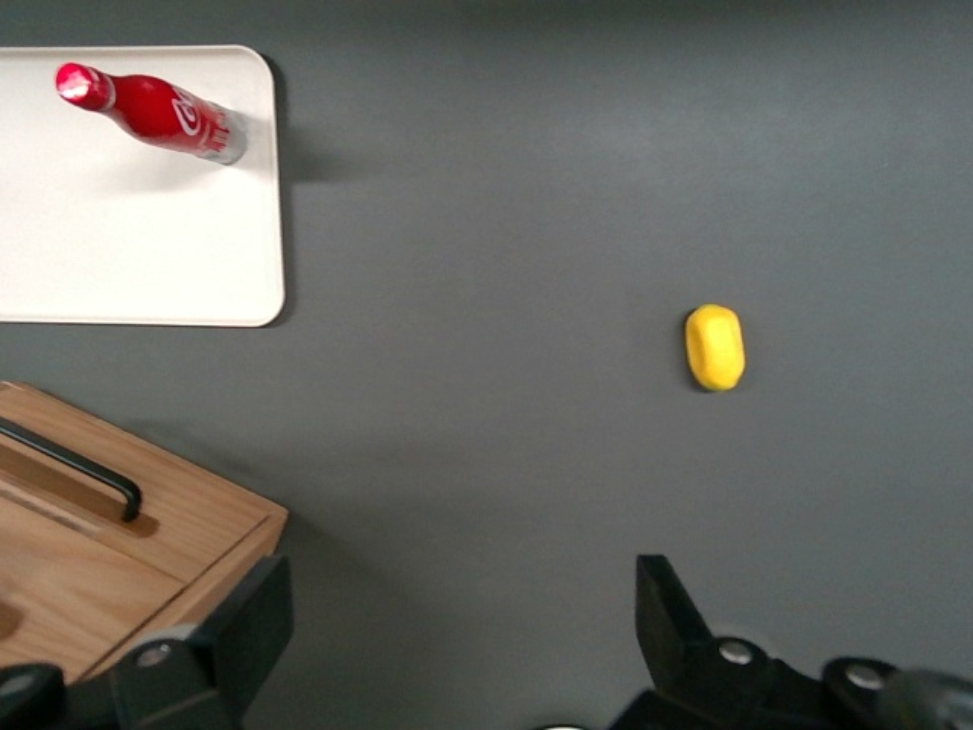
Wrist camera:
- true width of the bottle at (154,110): 5 centimetres
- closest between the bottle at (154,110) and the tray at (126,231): the bottle
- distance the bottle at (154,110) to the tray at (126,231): 20 centimetres
